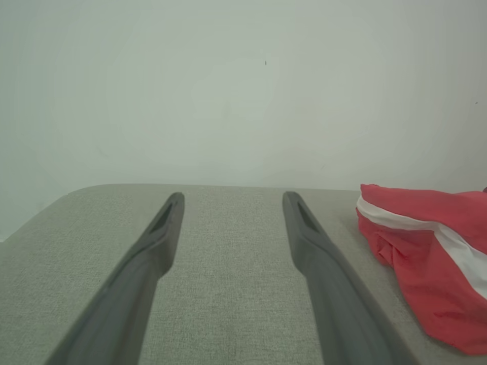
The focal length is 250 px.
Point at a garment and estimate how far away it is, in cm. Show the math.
Position in the image: (453, 258)
Edge pixels: (444, 342), (454, 193)
Apparent span = √((454 − 444)² + (342 − 193)²) = 149 px
Actual span ≈ 14.1 cm
Distance from the camera = focal length × actual span / apparent span = 250 × 14.1 / 149 = 23.7 cm
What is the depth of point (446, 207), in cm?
23.8
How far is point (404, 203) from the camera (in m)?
0.272
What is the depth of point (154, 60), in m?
0.554
